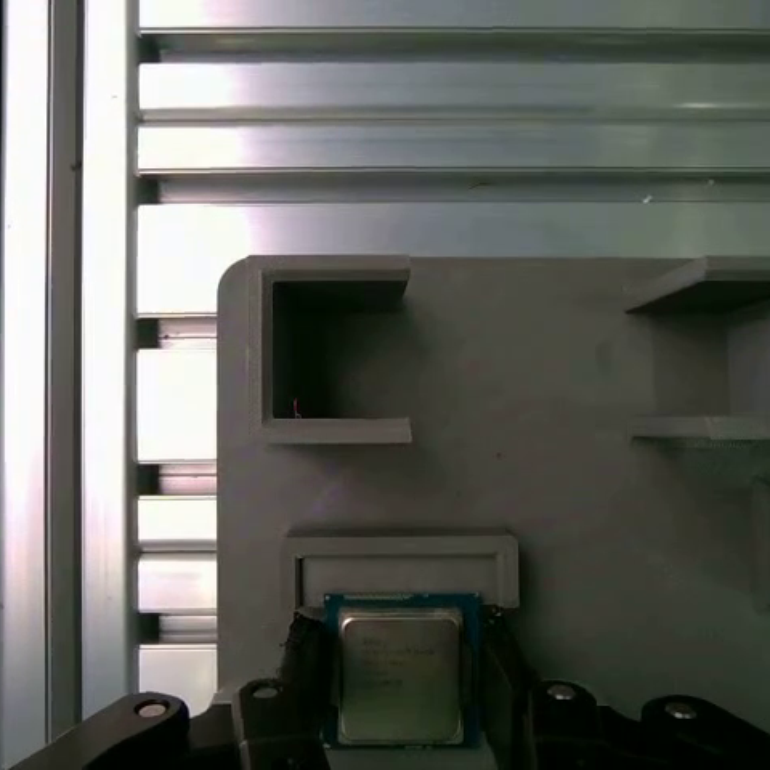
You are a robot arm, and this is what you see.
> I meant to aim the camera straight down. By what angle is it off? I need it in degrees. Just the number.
4
